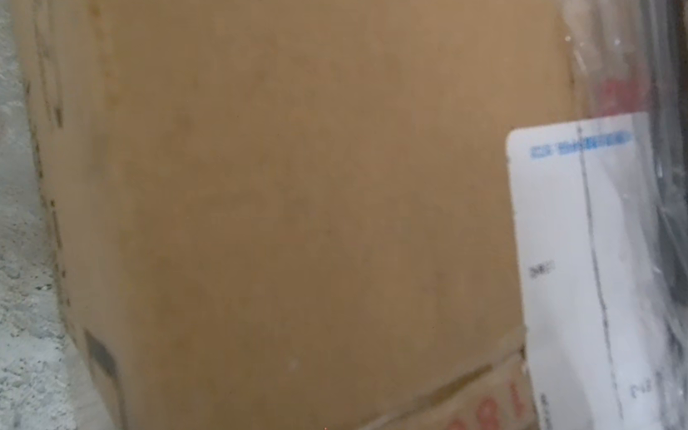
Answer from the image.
The estimated depth of the surface at <422, 272> from the camera is 7.8 centimeters.
From the lens, the surface at <343, 303> is about 7.1 centimeters away.
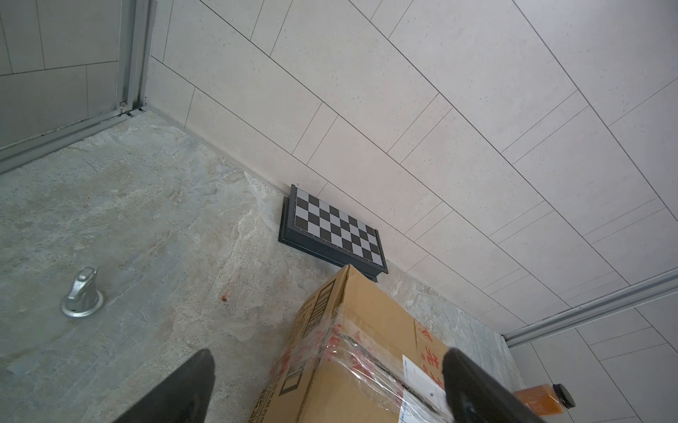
The estimated depth of the surface at <288, 114> from the camera is 46.2 centimeters.
From the lens, the surface at <323, 319> is about 24.7 centimeters away.
